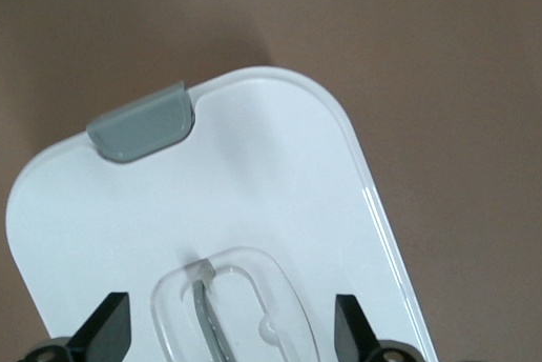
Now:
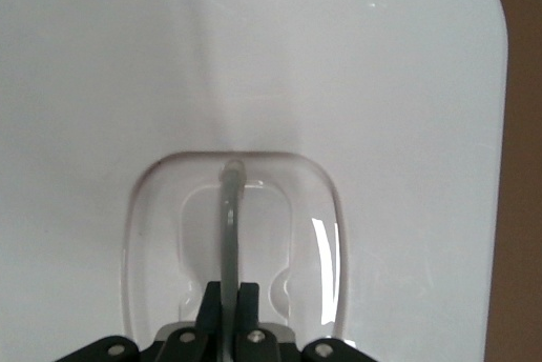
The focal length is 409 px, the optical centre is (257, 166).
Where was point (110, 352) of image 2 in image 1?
on the gripper
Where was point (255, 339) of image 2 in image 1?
on the gripper
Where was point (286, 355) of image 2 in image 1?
on the gripper
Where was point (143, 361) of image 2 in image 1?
on the gripper
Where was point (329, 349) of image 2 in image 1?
on the gripper
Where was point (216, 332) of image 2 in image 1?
on the gripper
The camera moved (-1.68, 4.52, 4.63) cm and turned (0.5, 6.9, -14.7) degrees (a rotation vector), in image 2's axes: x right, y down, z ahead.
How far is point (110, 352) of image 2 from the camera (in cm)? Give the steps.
Same point in image 1: it moves with the camera, so can't triangulate
Depth by eye: about 10.9 cm
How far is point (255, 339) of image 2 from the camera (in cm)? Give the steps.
Same point in image 1: it moves with the camera, so can't triangulate
Depth by eye: about 11.7 cm
